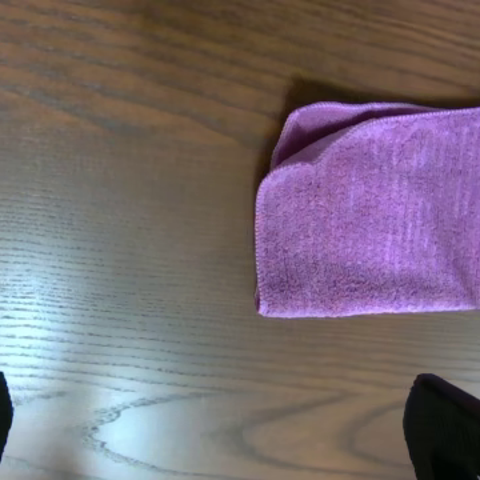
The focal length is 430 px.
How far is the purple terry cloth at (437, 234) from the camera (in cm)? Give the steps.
Physical size ≈ 14.4 cm
Edge pixels: (429, 311), (451, 111)
Apparent size = √((451 − 429)² + (311 − 111)²) = 201 px
Depth = focal length × physical size / apparent size = 430 × 14.4 / 201 = 30.8 cm
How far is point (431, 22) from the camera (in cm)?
28.2
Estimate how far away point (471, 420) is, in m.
0.074
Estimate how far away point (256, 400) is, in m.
0.332
